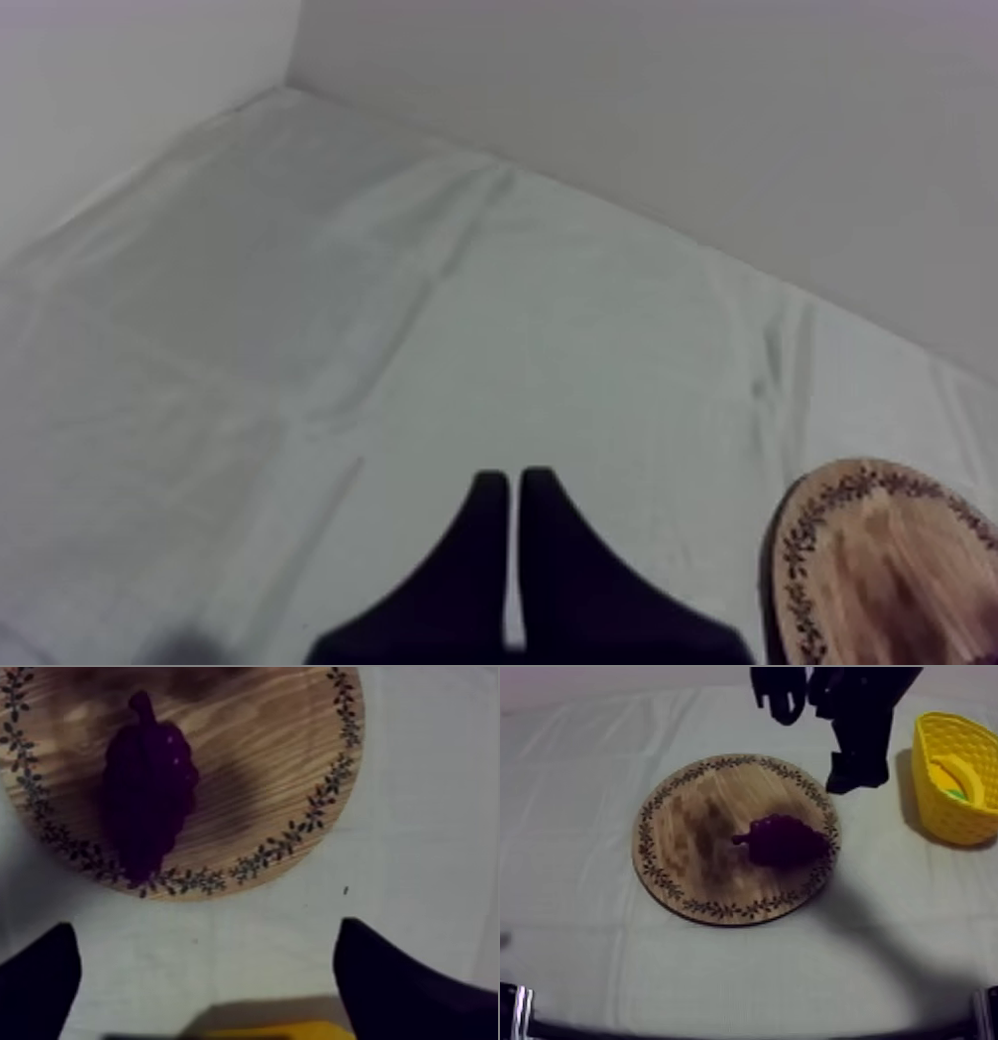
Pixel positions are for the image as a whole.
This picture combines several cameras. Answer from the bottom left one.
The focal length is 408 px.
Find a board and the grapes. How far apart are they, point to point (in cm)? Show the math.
Board: at (268, 741), depth ≈ 31.4 cm
Grapes: at (149, 784), depth ≈ 25.3 cm
Offset across the image ≈ 9.4 cm
Depth offset = 31.4 − 25.3 = 6.1 cm
Distance = √(offset across the image² + depth offset²) = √(9.4² + 6.1²) = 11.2 cm
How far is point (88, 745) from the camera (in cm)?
27.6
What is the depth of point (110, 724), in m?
0.279
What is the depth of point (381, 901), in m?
0.378
